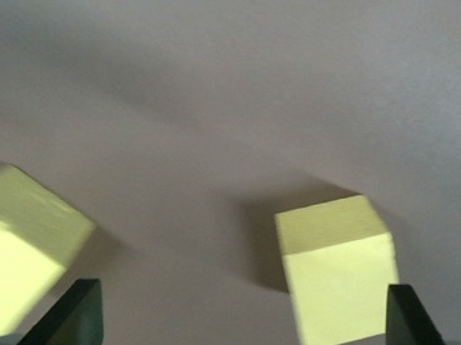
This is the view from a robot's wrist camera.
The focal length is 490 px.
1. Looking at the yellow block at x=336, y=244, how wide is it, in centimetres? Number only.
6.0
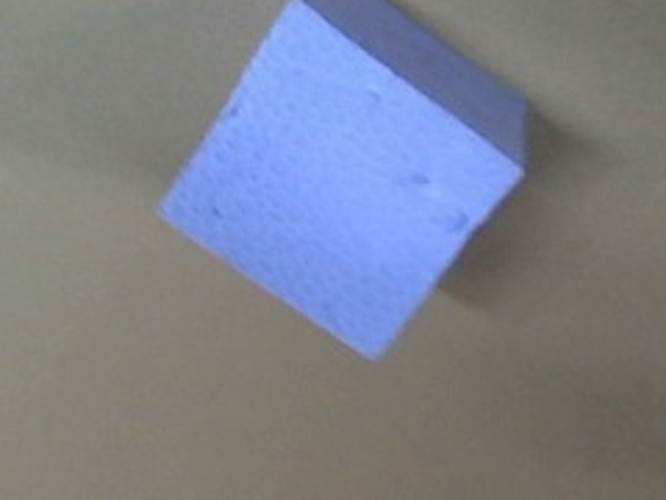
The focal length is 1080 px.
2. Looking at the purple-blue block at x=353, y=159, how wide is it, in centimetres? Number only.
5.9
